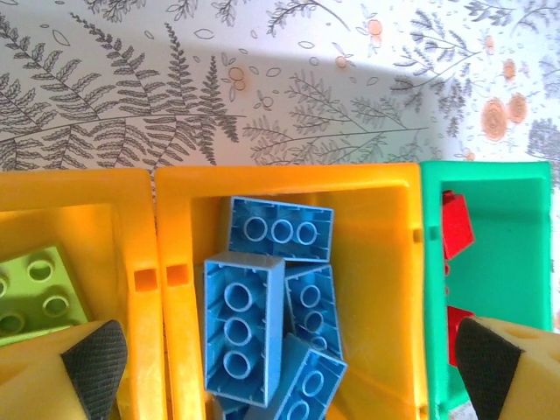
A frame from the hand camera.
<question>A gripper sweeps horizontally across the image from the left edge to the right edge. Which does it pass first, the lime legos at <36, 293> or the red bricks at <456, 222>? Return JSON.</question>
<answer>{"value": "the lime legos"}</answer>
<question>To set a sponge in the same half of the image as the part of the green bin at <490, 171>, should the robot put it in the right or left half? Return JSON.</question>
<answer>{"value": "right"}</answer>
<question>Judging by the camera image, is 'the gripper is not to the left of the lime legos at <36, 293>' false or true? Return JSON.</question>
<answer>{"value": "true"}</answer>
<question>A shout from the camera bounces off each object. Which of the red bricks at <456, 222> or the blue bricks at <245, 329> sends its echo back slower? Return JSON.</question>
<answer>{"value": "the red bricks"}</answer>
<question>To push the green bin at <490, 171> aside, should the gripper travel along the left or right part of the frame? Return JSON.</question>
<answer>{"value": "right"}</answer>
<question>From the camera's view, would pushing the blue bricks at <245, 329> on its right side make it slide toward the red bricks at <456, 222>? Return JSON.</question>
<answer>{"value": "no"}</answer>
